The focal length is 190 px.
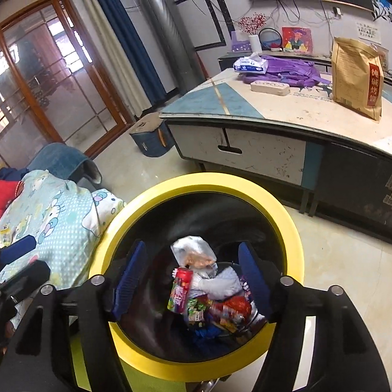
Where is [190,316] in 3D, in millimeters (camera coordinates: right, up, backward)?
(-9, -241, -313)

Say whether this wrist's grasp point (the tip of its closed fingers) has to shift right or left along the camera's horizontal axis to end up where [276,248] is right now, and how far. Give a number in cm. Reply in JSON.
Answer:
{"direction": "right", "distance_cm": 9.7}

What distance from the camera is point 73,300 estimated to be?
0.195ft

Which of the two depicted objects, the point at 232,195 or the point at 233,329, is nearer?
the point at 232,195

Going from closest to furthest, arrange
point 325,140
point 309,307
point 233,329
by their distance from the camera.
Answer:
point 309,307 → point 233,329 → point 325,140

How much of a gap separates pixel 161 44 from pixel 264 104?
191.8 centimetres

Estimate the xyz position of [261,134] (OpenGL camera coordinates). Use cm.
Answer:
(20.7, 19.4, -53.4)

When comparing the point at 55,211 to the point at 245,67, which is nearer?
the point at 55,211

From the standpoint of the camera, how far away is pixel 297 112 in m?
0.461

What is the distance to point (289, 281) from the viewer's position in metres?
0.075

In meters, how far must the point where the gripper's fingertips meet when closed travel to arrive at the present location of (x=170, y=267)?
0.260

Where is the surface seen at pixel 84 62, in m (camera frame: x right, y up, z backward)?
(-1.213, 1.478, -1.370)

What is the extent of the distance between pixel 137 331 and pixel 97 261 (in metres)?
0.115

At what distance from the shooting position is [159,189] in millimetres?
285

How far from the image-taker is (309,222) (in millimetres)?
655

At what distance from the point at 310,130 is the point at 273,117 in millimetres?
120

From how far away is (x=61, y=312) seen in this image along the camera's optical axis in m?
0.053

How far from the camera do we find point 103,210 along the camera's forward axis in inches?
9.78

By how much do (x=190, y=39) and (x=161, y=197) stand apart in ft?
7.764

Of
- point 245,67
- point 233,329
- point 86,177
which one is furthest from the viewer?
point 86,177

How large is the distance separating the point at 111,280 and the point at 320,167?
23.54 inches

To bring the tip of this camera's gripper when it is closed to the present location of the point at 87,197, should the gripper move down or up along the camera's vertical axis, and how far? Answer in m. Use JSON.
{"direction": "up", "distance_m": 0.035}

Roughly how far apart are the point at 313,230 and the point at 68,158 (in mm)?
1263

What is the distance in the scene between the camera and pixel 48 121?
1.294 meters

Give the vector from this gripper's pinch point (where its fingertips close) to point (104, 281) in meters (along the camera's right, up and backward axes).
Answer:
(-0.040, -0.001, 0.058)

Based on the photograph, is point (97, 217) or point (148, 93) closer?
point (97, 217)

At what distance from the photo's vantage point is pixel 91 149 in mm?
1809
